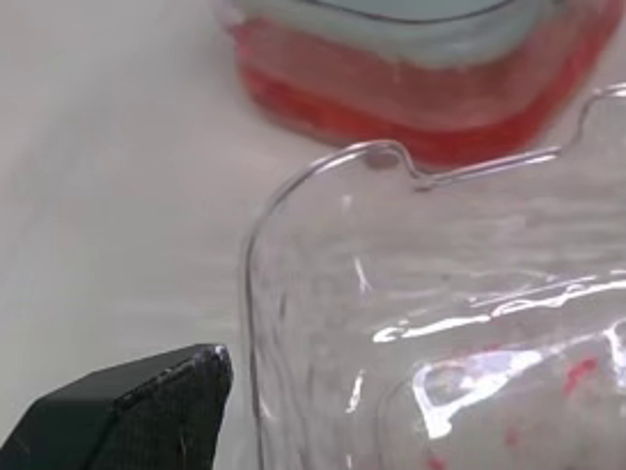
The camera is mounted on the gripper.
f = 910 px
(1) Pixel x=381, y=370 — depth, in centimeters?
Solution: 29.7 centimeters.
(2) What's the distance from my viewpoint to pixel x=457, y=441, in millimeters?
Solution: 273 millimeters.
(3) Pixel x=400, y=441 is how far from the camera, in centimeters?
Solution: 27.7 centimeters.
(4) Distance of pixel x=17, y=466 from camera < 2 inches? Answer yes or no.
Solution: No.
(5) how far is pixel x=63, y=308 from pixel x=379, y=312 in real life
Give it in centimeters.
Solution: 12.2 centimeters.
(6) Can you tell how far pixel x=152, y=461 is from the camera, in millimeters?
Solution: 80 millimeters.
